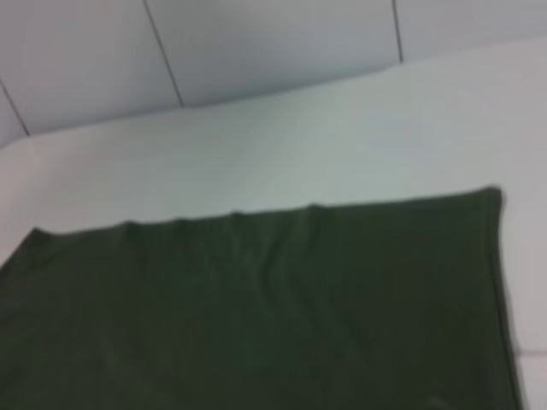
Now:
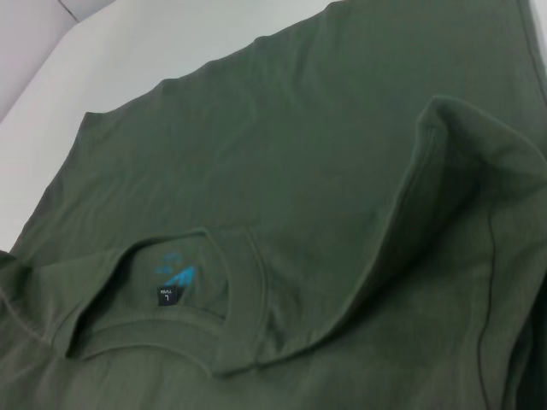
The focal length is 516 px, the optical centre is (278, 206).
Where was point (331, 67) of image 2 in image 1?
[304, 269]
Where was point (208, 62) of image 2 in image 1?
[177, 218]
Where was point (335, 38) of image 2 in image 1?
[312, 239]
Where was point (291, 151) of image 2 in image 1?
[250, 355]
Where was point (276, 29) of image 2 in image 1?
[254, 209]
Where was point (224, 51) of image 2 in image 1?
[196, 214]
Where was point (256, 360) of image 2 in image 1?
out of view
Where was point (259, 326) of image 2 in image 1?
out of view
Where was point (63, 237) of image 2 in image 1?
out of view
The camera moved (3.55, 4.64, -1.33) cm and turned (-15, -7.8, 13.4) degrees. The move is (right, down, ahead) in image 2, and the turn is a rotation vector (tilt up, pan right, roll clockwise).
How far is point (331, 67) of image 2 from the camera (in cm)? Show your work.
Match in image 1: (304, 269)
Lens distortion: small
Corrected for the turn = (304, 269) rotated by (15, 7.8, -13.4) degrees = (374, 118)
Disparity in y = 118 − 67 = 51 px
Pixels from centre = 118 − 206 = -88 px
Depth = (focal length × move down − pixels from centre × move ahead) / disparity = (516 × 4.64 − (-88) × (-1.33)) / 51 = (2394.24 − 117.04) / 51 = 2277.2 / 51 = 44.7 cm
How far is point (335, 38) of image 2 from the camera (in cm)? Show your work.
Match in image 1: (312, 239)
Lens distortion: small
Corrected for the turn = (312, 239) rotated by (15, 7.8, -13.4) degrees = (376, 85)
Disparity in y = 85 − 38 = 47 px
Pixels from centre = 85 − 206 = -121 px
Depth = (focal length × move down − pixels from centre × move ahead) / disparity = (516 × 4.64 − (-121) × (-1.33)) / 47 = (2394.24 − 160.93) / 47 = 2233.31 / 47 = 47.5 cm
